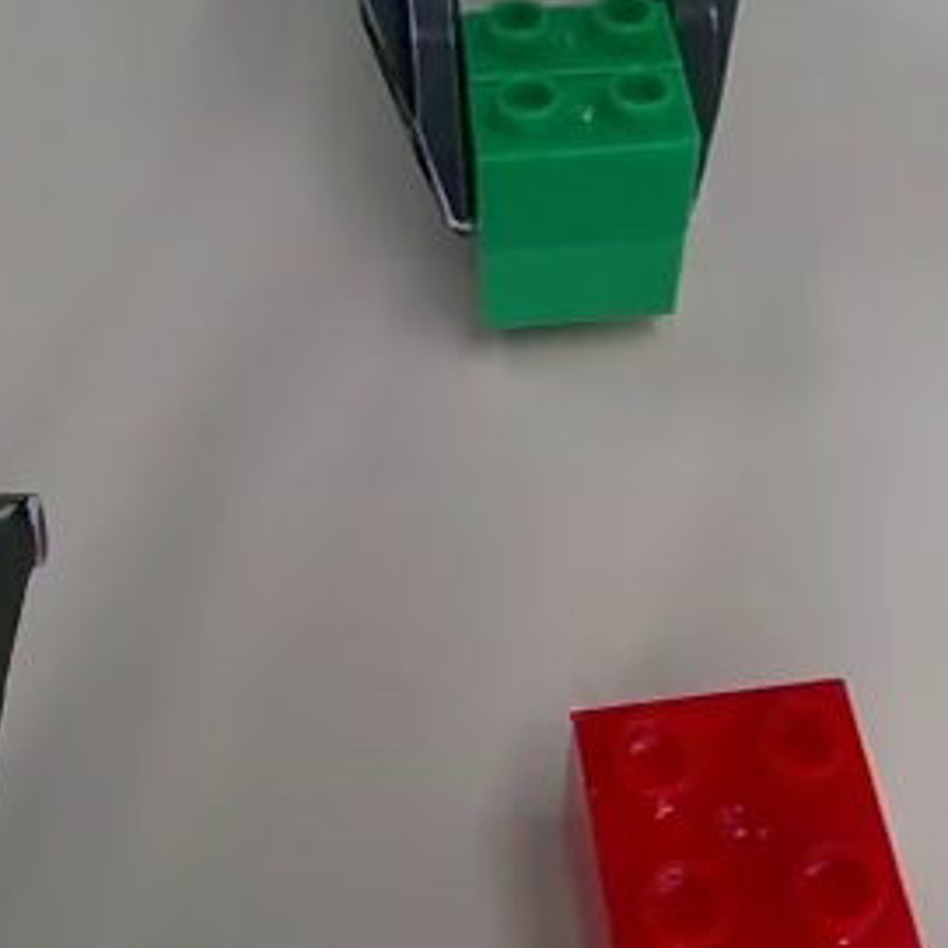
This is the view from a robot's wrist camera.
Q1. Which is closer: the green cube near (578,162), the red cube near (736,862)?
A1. The red cube.

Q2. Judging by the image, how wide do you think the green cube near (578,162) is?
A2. 1.2 inches.

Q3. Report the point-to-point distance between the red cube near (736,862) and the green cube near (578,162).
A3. 3.7 inches.

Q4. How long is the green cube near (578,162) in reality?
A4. 1.8 inches.

